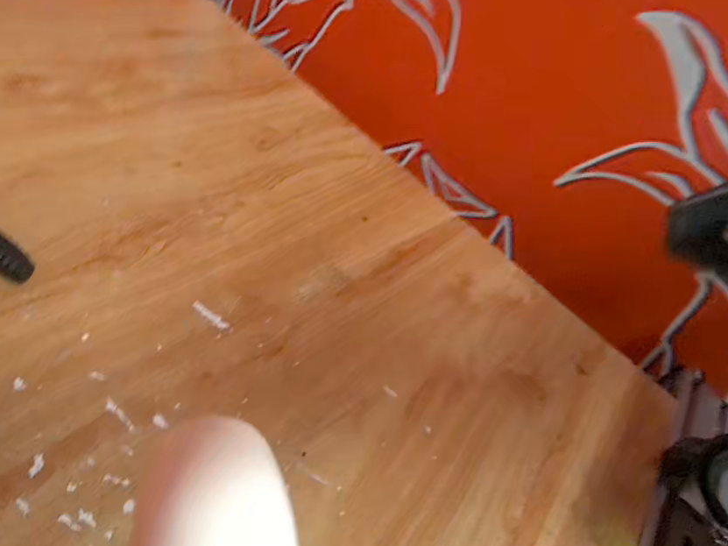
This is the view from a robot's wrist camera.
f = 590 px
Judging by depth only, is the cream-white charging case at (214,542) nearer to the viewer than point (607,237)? yep
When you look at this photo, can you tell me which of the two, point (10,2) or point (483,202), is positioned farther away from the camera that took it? point (483,202)
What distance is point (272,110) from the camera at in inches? 25.4
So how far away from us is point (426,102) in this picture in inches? 30.0
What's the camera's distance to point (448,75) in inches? 29.2
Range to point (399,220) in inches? 24.5
